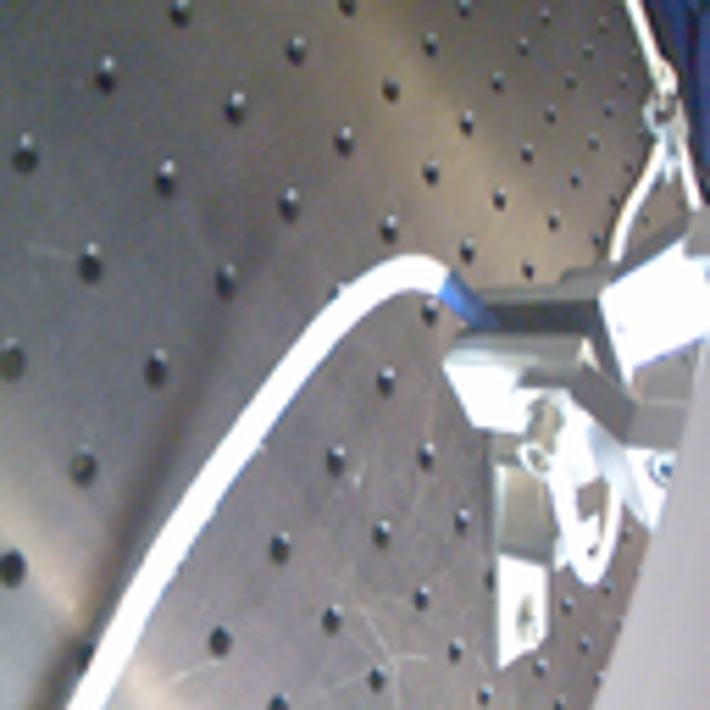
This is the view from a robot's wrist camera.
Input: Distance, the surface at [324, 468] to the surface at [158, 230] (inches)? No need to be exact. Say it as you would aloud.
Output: three inches
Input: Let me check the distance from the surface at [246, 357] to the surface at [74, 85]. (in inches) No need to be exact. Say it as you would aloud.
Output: three inches
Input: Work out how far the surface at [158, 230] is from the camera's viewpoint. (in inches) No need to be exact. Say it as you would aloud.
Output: five inches
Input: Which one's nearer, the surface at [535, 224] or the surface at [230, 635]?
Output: the surface at [230, 635]
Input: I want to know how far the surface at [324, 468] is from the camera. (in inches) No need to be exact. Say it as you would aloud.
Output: six inches
